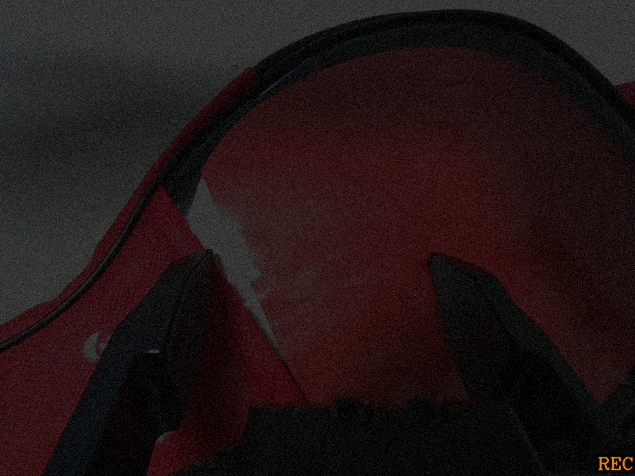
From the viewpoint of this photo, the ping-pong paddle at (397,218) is 13.9 cm away.
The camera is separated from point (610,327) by 14.2 cm.
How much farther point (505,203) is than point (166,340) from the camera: 6.2 cm.
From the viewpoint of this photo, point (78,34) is 15.4 cm away.
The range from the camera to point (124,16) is 15.6 cm.
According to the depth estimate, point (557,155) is 15.3 cm from the camera.
